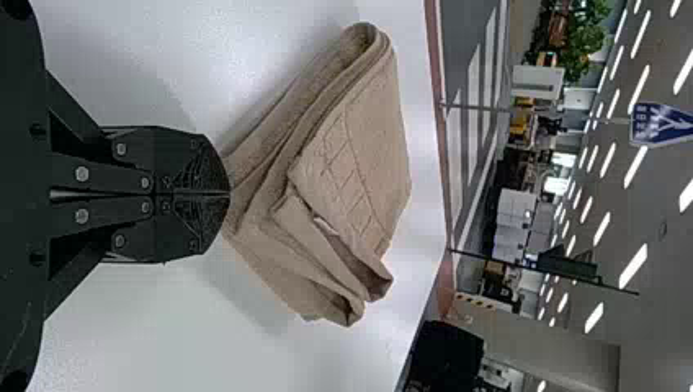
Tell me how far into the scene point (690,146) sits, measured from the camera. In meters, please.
Estimated at 4.753 m.
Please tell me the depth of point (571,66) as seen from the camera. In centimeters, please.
The depth is 935.8 cm.
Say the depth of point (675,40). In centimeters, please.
About 635.3 cm from the camera.
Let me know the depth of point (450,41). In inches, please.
135.5 in.
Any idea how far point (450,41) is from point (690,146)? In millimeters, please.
Around 3963 mm, point to point.
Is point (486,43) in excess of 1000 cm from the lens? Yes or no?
no
